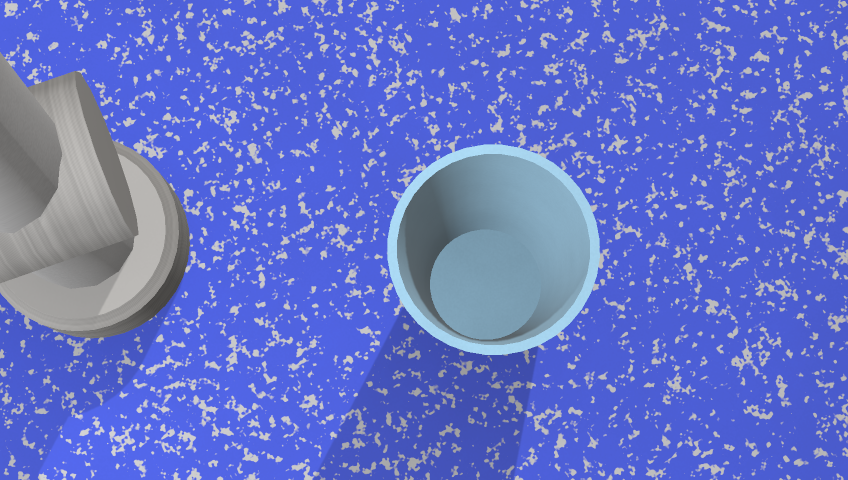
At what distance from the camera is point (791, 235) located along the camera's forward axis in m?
0.63

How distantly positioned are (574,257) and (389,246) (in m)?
0.07

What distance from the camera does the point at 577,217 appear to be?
0.55 m

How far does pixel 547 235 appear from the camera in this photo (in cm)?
59.3

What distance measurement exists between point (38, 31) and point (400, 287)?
198mm

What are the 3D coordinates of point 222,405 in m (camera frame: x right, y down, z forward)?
(-0.073, 0.060, 0.625)

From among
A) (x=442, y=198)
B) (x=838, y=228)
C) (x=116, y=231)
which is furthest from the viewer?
(x=838, y=228)

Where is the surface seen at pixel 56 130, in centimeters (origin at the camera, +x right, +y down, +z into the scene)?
(-10.3, -3.1, 48.8)

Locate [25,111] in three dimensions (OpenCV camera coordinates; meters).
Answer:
(-0.104, -0.033, 0.451)

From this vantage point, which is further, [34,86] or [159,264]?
[159,264]

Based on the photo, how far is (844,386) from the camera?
624mm

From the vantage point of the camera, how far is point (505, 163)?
1.804 ft

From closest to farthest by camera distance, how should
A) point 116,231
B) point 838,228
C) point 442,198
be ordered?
point 116,231, point 442,198, point 838,228

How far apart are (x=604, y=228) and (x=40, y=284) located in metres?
0.20

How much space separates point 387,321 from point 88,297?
0.354ft

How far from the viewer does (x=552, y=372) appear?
0.63m

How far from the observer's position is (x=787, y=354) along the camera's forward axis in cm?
62.6

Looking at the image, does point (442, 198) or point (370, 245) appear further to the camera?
point (370, 245)

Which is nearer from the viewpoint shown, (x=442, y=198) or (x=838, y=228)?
(x=442, y=198)

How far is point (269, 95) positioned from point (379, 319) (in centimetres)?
9.3

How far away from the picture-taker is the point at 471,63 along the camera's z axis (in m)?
0.64

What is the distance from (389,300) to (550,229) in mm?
75

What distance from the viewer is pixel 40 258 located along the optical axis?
0.50 m
